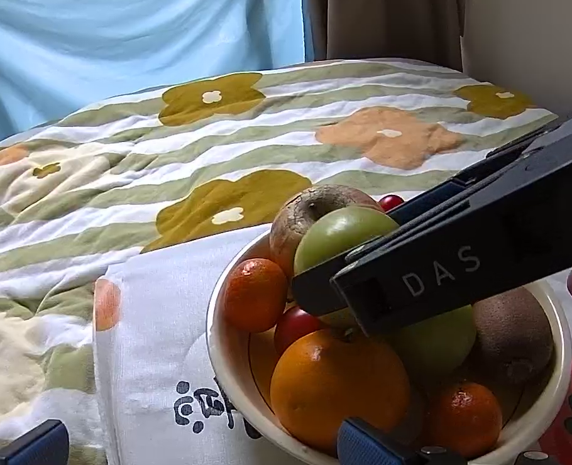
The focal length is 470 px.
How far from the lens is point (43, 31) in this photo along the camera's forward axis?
4.146 ft

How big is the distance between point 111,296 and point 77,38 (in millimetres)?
1330

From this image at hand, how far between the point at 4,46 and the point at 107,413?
147.2 cm

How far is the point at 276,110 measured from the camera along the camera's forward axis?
1049 millimetres

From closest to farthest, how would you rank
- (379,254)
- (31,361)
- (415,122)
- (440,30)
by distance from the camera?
(379,254)
(31,361)
(415,122)
(440,30)

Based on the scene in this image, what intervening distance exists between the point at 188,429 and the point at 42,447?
0.120 meters

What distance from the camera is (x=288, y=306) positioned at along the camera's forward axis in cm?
24.6

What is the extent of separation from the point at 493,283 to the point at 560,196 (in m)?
0.028

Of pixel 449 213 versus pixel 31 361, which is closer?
pixel 449 213

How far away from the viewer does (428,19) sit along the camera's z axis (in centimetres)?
146.8

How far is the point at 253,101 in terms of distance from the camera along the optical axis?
43.13 inches

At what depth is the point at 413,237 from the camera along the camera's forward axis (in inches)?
4.57

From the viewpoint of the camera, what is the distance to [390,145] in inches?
34.65

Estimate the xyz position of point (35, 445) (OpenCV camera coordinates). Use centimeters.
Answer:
(-6.7, 5.6, 10.5)

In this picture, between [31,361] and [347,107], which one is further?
[347,107]

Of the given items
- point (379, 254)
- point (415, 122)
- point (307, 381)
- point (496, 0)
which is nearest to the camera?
point (379, 254)

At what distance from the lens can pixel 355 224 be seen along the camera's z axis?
19.4 centimetres

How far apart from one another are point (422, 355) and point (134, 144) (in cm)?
91.5

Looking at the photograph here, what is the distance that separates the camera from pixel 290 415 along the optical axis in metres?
0.180

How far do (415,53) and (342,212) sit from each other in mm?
1526

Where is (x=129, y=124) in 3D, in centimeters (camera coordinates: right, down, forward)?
(-36.5, -27.1, 107.5)

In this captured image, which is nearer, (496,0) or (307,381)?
(307,381)

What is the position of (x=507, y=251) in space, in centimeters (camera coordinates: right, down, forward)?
(5.2, 0.2, 10.1)
